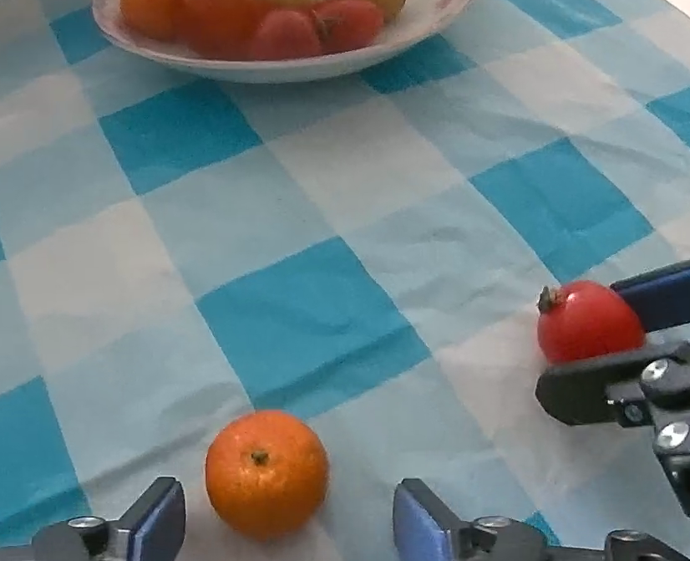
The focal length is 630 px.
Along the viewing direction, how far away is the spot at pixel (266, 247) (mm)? The camera is 212mm from the spot at pixel (266, 247).
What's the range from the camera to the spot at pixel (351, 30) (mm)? 251mm.
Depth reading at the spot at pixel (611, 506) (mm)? Approximately 160mm.
